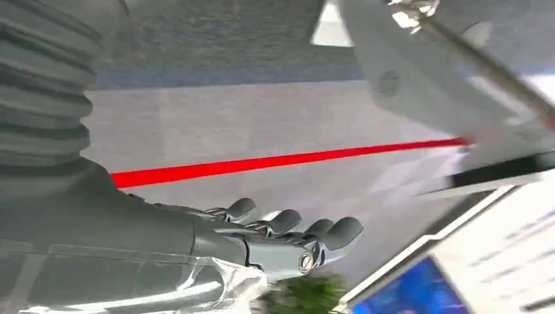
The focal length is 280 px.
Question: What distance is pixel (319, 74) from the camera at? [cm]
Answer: 141 cm

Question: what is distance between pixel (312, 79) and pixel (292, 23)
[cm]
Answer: 32 cm

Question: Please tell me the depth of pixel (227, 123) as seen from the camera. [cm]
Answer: 144 cm

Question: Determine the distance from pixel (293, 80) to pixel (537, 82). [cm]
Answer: 216 cm

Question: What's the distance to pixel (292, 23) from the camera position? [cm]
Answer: 117 cm

